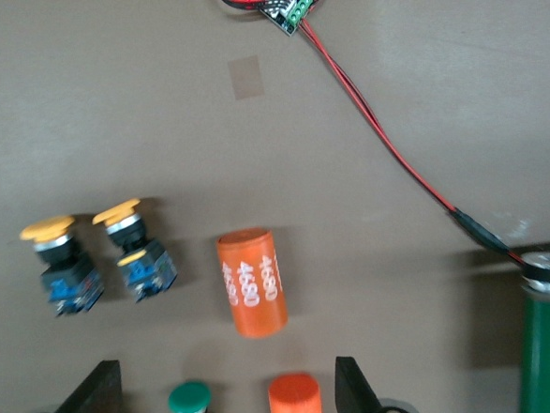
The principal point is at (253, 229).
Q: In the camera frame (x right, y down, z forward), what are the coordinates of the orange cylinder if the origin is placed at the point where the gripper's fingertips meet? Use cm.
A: [4.9, 9.1, 14.0]
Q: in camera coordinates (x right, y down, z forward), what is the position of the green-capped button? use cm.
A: [-5.6, 15.6, 32.3]
